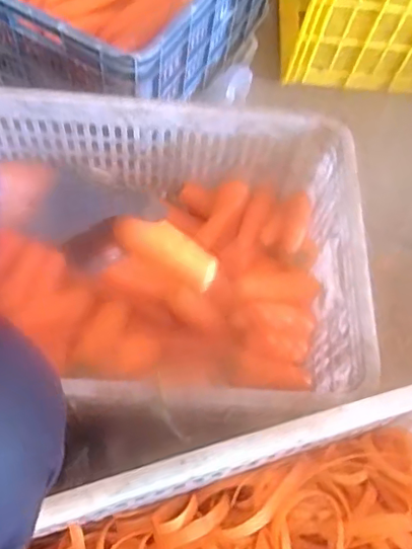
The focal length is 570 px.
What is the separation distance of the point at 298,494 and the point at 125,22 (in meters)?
0.713

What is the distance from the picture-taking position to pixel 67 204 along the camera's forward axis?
19.81 inches

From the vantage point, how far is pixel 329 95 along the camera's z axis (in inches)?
43.04

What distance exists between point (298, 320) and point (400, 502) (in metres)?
0.225

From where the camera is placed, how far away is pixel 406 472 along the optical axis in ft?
2.163

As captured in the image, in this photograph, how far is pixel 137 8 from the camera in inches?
34.79

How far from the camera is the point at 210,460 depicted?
510 mm

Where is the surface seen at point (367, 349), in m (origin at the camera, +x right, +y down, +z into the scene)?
(0.163, 0.071, 0.597)

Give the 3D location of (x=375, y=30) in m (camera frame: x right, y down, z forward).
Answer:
(0.296, -0.428, 0.954)

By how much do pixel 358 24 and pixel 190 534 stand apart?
0.814 m

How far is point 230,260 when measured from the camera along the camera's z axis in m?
0.762

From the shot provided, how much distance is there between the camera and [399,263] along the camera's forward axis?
0.984 meters

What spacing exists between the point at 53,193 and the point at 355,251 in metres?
0.345

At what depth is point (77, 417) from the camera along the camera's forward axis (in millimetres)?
688

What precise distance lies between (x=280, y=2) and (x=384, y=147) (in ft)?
1.619

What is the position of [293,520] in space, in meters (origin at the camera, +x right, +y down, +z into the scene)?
(0.091, 0.248, 0.639)

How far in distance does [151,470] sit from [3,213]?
0.828 feet

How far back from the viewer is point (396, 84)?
1.089 metres
